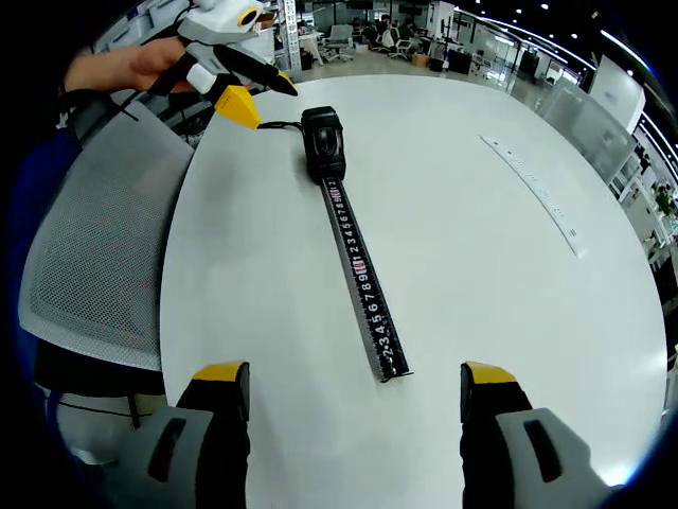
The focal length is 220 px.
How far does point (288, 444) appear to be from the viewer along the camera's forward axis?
0.14 m

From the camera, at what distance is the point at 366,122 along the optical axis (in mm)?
357

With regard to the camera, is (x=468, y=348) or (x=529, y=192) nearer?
(x=468, y=348)

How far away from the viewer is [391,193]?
26.4 centimetres

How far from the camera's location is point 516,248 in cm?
22.4

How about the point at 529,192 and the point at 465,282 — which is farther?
the point at 529,192

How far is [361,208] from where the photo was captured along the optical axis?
25.4 centimetres

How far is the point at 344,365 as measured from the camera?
0.17 meters

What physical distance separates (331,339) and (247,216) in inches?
6.98

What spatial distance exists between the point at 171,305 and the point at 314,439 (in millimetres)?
210

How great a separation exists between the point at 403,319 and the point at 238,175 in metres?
0.30

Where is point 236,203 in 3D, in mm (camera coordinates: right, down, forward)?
(-147, -75, 268)

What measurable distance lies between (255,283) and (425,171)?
26.0 centimetres

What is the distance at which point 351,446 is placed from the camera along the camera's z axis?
140mm

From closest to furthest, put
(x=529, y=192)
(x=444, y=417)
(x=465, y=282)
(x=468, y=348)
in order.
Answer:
1. (x=444, y=417)
2. (x=468, y=348)
3. (x=465, y=282)
4. (x=529, y=192)

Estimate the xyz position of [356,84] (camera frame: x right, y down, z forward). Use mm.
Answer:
(25, -480, 480)

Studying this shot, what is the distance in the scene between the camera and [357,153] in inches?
12.07

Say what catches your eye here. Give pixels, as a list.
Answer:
- grey mesh chair [95,243]
